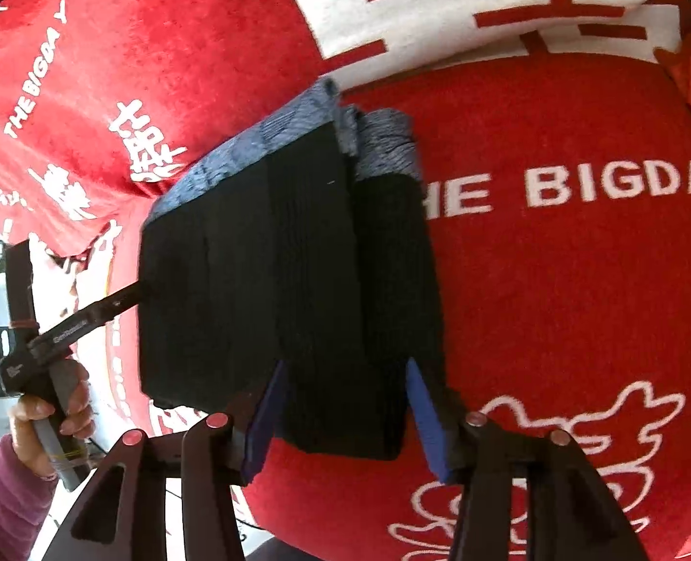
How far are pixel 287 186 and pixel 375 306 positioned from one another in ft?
0.255

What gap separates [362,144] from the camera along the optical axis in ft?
0.507

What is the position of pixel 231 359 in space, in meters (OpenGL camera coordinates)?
(-0.069, -0.047, -0.169)

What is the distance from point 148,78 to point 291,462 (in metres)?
0.380

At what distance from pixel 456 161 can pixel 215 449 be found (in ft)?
0.629

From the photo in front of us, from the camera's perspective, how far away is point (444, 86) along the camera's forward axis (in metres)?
0.182

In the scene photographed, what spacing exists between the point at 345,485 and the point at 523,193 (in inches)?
9.02

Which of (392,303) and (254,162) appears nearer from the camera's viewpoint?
(392,303)

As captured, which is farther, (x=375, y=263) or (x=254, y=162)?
(x=254, y=162)

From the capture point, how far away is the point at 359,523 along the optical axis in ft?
0.572

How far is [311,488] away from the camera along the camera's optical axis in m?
0.199

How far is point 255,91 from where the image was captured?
20.9cm

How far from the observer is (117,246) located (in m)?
0.523

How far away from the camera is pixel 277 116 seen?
160mm

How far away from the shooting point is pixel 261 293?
0.155 metres

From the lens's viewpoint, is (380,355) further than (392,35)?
No

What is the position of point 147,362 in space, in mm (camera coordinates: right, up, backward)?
(-189, -77, -233)

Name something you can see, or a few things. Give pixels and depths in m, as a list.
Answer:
- blue patterned waistband (256, 140): 0.166 m
- folded black pants (294, 271): 0.145 m
- red printed cover (572, 296): 0.127 m
